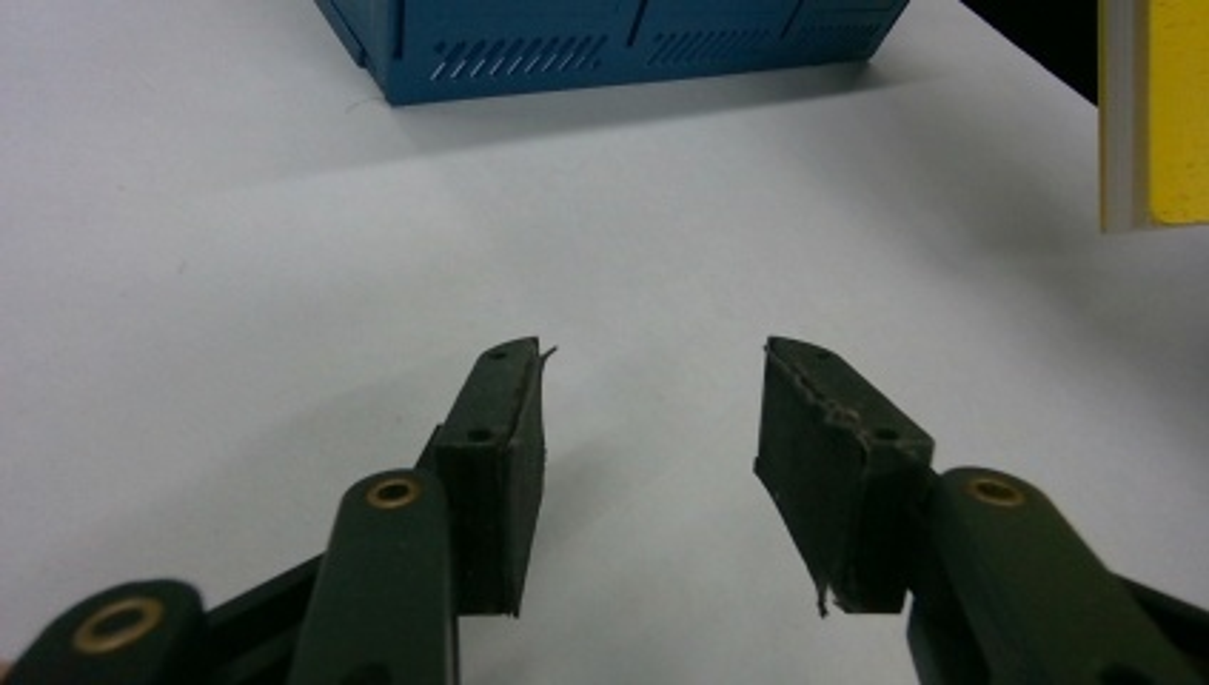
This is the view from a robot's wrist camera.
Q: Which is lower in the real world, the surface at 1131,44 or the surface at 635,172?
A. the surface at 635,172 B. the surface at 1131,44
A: A. the surface at 635,172
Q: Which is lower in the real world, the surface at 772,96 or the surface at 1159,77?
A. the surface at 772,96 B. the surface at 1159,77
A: A. the surface at 772,96
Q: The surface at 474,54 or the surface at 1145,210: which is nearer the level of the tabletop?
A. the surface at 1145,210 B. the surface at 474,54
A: B. the surface at 474,54
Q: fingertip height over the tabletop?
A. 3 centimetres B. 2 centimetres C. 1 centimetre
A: A. 3 centimetres
